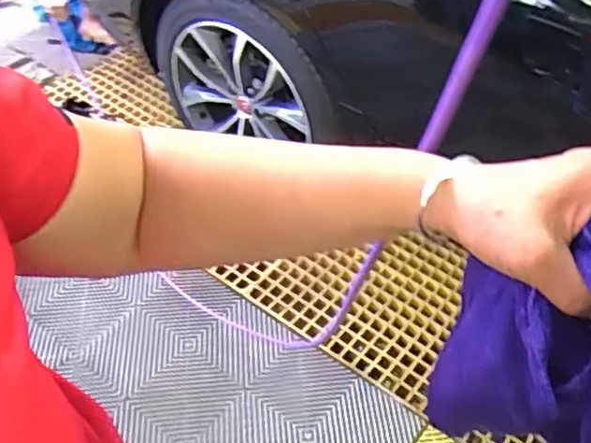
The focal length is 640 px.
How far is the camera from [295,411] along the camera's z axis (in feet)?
4.985

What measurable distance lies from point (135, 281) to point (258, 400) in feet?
1.510

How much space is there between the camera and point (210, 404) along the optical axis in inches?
60.94

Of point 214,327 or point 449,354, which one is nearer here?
point 449,354

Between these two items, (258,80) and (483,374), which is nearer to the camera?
(483,374)

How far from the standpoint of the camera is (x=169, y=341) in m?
1.658

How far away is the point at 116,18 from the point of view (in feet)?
6.971

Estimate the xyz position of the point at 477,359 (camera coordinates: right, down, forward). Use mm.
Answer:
(102, 77, 345)

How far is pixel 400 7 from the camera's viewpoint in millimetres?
1558

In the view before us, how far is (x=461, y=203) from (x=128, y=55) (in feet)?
7.592

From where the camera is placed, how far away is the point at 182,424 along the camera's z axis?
59.26 inches

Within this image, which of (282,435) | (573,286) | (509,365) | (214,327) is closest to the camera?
(573,286)

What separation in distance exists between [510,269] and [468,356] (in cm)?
6.9

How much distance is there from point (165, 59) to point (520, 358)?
1.735 meters

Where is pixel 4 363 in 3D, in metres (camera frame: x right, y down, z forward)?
(-0.113, 0.056, 0.255)

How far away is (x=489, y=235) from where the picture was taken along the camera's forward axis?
0.310m

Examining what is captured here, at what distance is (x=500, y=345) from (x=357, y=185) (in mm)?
117

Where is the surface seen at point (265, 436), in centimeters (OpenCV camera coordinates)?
(-6.9, 50.5, 147.9)

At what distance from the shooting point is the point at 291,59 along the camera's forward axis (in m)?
1.549

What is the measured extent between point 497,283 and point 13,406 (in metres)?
0.233

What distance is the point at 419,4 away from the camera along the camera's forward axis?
1529 mm

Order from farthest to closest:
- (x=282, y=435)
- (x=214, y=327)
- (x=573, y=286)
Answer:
(x=214, y=327)
(x=282, y=435)
(x=573, y=286)

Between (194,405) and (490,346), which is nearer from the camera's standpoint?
(490,346)
